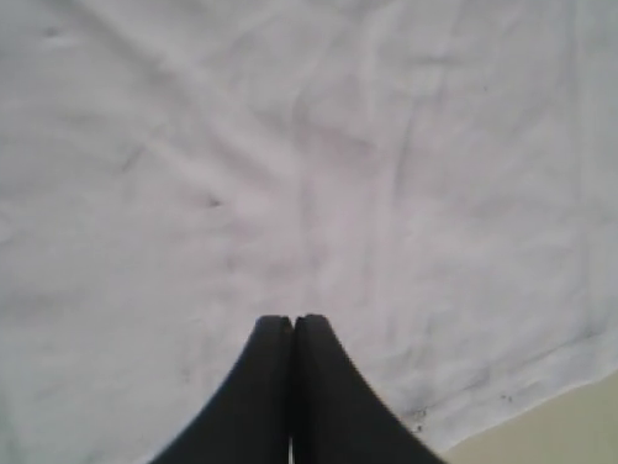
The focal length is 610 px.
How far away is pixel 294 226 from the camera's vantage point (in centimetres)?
21.8

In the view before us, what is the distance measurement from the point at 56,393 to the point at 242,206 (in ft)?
0.28

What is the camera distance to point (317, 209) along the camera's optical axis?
219 mm

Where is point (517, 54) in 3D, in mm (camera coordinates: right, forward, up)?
(81, 235, 69)

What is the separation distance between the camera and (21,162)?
18.4 cm

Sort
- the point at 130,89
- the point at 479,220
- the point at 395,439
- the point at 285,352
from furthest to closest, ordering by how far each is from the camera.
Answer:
the point at 479,220 → the point at 130,89 → the point at 285,352 → the point at 395,439

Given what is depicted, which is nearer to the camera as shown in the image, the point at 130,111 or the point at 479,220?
the point at 130,111

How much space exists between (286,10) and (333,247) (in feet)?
0.28

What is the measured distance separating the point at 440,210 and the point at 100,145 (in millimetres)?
127

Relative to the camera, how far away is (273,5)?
0.20 m

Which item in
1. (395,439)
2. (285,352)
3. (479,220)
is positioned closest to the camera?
(395,439)

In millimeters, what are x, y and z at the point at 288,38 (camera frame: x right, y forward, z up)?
(-7, 205, 66)

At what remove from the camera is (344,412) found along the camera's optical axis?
0.275ft

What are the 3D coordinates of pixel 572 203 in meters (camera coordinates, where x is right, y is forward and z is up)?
(0.109, 0.256, 0.012)

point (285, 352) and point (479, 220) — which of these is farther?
point (479, 220)

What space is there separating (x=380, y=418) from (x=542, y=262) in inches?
7.64

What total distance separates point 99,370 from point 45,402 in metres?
0.02

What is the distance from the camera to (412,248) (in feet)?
0.77

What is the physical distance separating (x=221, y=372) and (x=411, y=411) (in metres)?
0.08

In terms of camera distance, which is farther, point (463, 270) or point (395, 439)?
point (463, 270)

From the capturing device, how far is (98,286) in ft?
0.65

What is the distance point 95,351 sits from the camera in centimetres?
20.3

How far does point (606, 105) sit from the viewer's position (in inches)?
9.97
